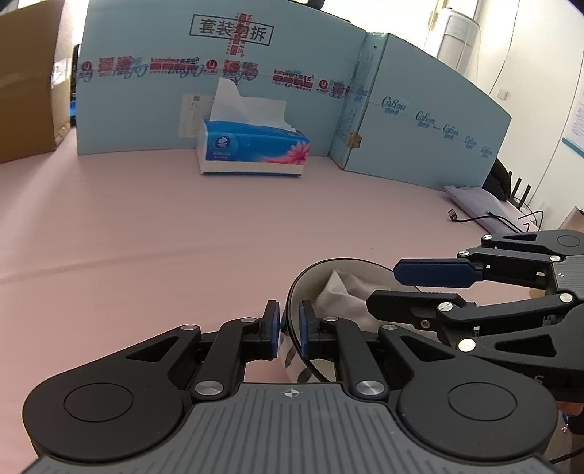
From where the camera sits, does point (x=151, y=92) lie nearer than point (x=323, y=455)?
Answer: no
distance from camera to point (x=444, y=367)? A rough figure will do.
Answer: 6 centimetres
Is point (x=156, y=222) less than 58 centimetres from the camera?
Answer: yes
Of the two, point (x=387, y=27) and point (x=95, y=94), which one is farther back?
Answer: point (x=387, y=27)
